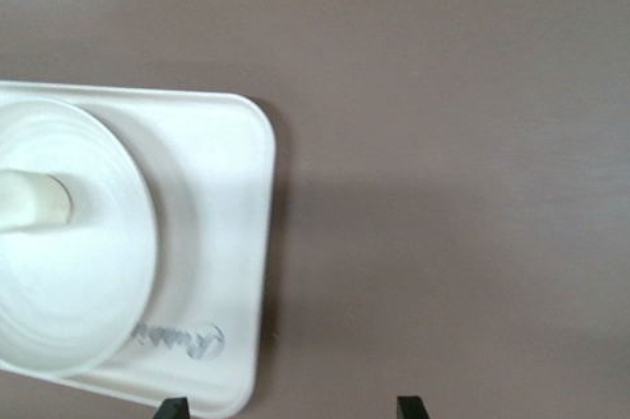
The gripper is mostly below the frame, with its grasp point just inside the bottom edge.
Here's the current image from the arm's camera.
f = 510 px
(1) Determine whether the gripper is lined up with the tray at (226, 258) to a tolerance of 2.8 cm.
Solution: nope
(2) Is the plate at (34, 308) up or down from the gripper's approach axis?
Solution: down
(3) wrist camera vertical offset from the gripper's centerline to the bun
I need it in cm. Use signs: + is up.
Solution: +6.1
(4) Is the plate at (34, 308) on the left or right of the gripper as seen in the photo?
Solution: left
